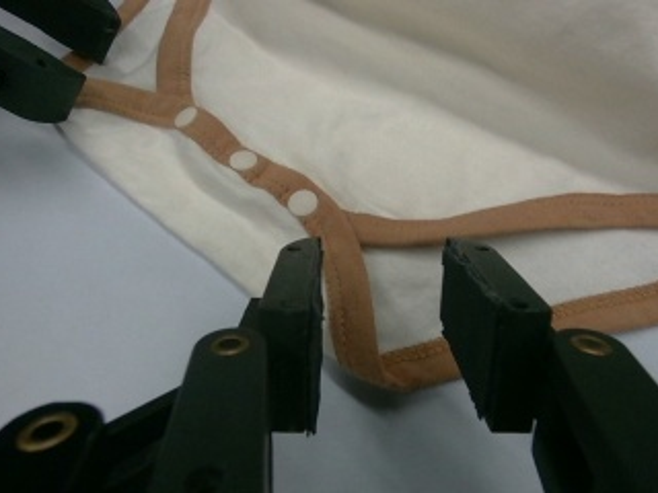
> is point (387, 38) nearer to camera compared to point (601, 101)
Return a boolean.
false
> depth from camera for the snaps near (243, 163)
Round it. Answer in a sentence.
I'd estimate 15 cm.
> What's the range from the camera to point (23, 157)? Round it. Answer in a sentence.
I'd estimate 16 cm.
